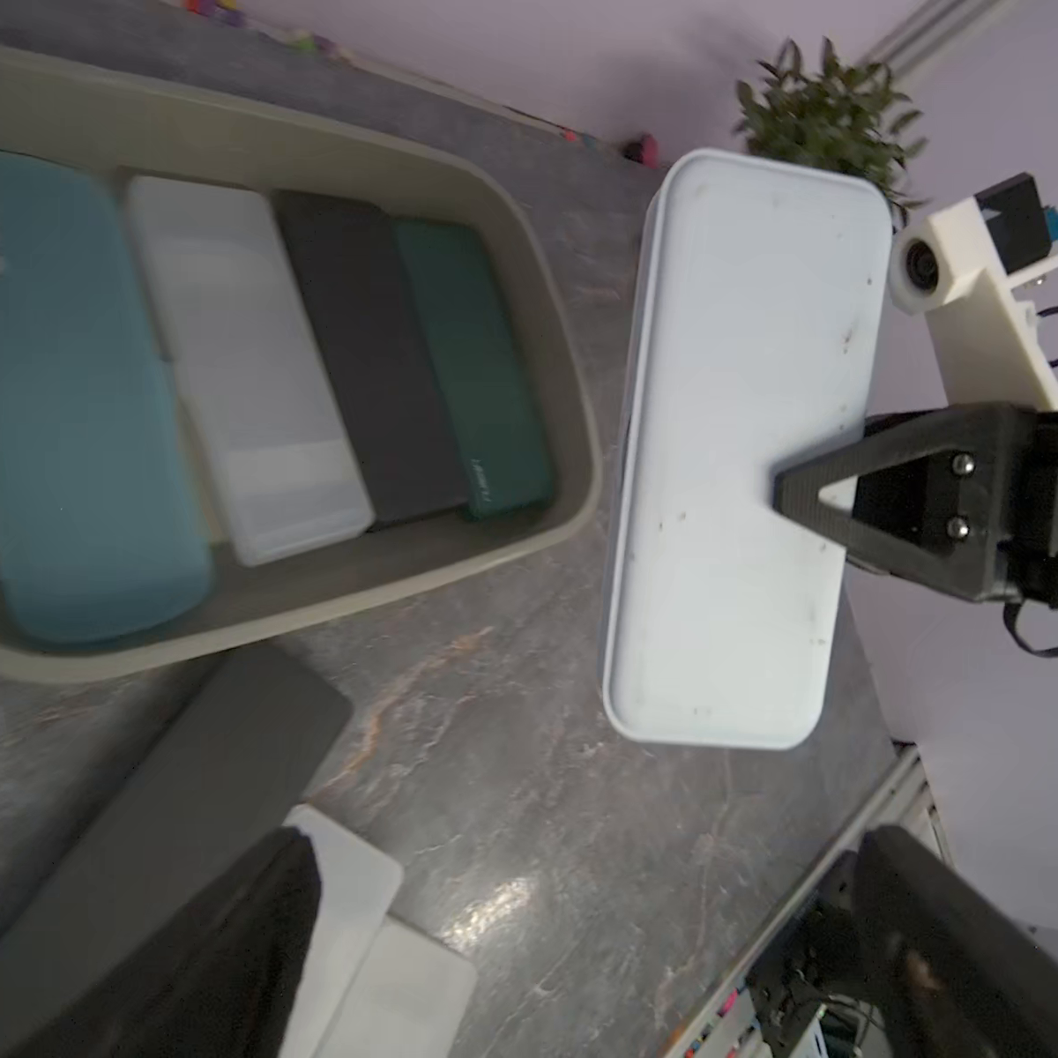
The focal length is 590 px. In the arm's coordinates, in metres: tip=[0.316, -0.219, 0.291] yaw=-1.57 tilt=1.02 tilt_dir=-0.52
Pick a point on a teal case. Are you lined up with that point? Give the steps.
Teal case: pixel (50, 393)
Spot straight below the gripper: (233, 796)
Offset right in the picture ≈ -0.104 m
Offset up in the picture ≈ 0.158 m
Picture right, in the arm's axes = (cos(yaw), sin(yaw)) = (cos(-1.57), sin(-1.57)) = (0.001, -1.000)
Picture up, in the arm's axes = (-sin(yaw), cos(yaw)) = (1.000, 0.001)
Move = offset right × picture right + offset up × picture up = -0.104 × (0.001, -1.000) + 0.158 × (1.000, 0.001) = (0.158, 0.104) m
Goal = tip + move = (0.316, -0.219) + (0.158, 0.104) = (0.474, -0.115) m
Distance to move = √(0.158² + 0.104²) = 0.189 m
Lined up (within 0.02 m)? 0.189 ≥ 0.02, so no
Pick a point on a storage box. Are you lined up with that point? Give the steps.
Storage box: pixel (198, 115)
Spot straight below the gripper: (233, 796)
Offset right in the picture ≈ -0.081 m
Offset up in the picture ≈ 0.303 m
Picture right, in the arm's axes = (cos(yaw), sin(yaw)) = (cos(-1.57), sin(-1.57)) = (0.001, -1.000)
Picture up, in the arm's axes = (-sin(yaw), cos(yaw)) = (1.000, 0.001)
Move = offset right × picture right + offset up × picture up = -0.081 × (0.001, -1.000) + 0.303 × (1.000, 0.001) = (0.303, 0.081) m
Goal = tip + move = (0.316, -0.219) + (0.303, 0.081) = (0.619, -0.138) m
Distance to move = √(0.303² + 0.081²) = 0.314 m
Lined up (within 0.02 m)? 0.314 ≥ 0.02, so no
